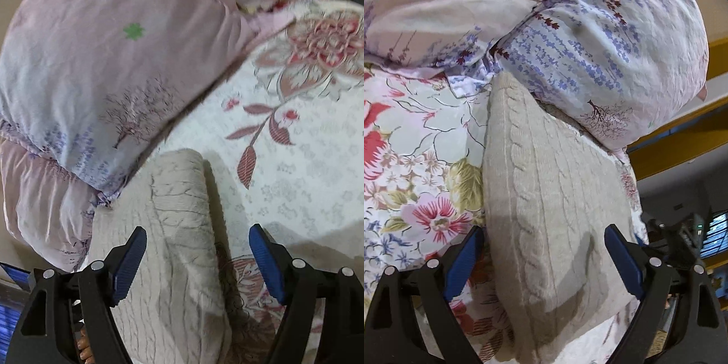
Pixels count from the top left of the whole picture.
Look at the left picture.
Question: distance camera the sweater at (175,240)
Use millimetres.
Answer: 133 millimetres, roughly.

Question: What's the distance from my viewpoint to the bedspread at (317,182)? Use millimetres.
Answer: About 98 millimetres from the camera.

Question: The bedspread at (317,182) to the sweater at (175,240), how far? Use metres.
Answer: It's about 0.112 metres.

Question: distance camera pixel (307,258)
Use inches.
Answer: Depth: 3.4 inches.

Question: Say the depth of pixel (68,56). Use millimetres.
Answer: Looks like 158 millimetres.

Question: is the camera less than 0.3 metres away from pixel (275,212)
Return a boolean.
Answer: true

